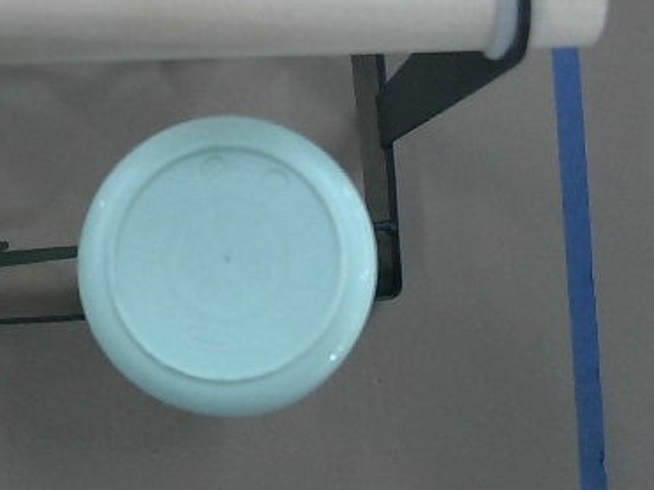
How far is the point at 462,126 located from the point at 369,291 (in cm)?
17.2

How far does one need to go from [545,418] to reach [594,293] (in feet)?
0.168

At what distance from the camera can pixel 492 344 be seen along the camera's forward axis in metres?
0.319

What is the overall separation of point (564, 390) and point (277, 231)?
0.202 m

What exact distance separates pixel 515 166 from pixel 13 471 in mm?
224

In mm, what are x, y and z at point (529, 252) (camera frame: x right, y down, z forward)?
(77, 3, 319)

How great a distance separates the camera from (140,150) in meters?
0.156

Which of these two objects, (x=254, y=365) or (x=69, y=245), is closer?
(x=254, y=365)

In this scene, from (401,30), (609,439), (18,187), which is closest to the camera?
(401,30)

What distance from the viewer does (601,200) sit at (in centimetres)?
32.1

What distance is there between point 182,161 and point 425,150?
0.174 m

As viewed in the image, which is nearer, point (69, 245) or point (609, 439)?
point (69, 245)

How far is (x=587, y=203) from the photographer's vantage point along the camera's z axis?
320 millimetres

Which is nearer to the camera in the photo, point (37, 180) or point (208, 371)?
point (208, 371)

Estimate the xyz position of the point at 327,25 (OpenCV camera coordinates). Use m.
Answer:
(0.000, -0.037, 0.135)

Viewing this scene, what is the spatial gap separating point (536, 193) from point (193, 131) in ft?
0.640

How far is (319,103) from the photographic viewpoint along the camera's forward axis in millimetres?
309

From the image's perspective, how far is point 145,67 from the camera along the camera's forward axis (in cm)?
30.3

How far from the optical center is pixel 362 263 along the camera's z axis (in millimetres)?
157

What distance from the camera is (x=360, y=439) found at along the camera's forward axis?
1.038ft

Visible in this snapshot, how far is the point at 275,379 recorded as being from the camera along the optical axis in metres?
0.151

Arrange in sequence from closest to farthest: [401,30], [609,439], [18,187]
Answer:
[401,30] < [18,187] < [609,439]

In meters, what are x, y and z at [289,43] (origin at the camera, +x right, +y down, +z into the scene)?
(-0.006, -0.034, 0.137)
